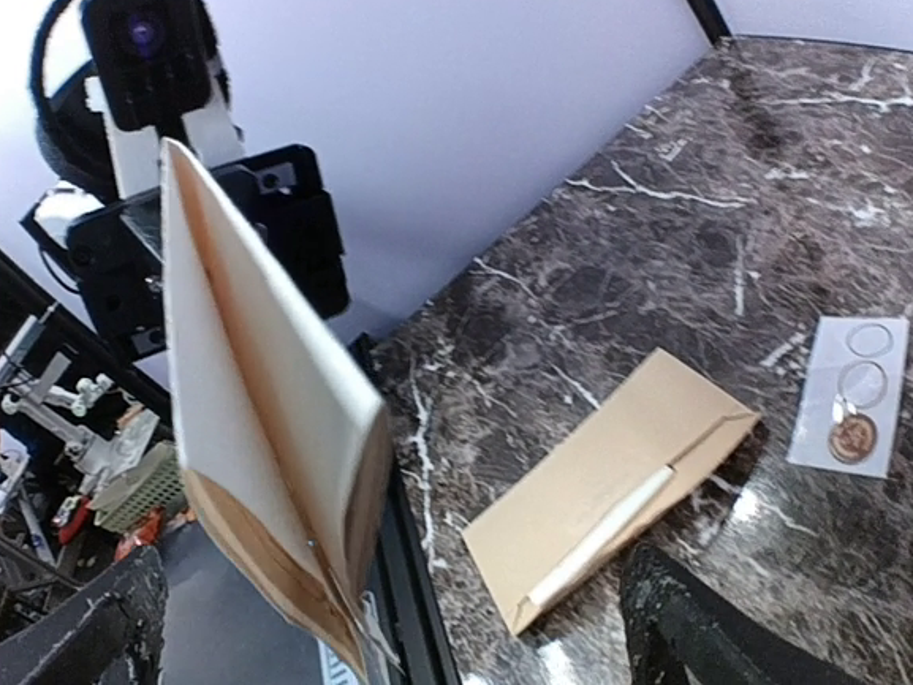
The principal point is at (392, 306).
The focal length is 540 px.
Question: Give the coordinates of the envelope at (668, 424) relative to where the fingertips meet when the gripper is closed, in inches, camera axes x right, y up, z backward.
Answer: 7.7, -1.2, -9.9

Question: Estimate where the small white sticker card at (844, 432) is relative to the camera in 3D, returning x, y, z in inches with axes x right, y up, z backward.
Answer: 10.7, -3.0, -9.5

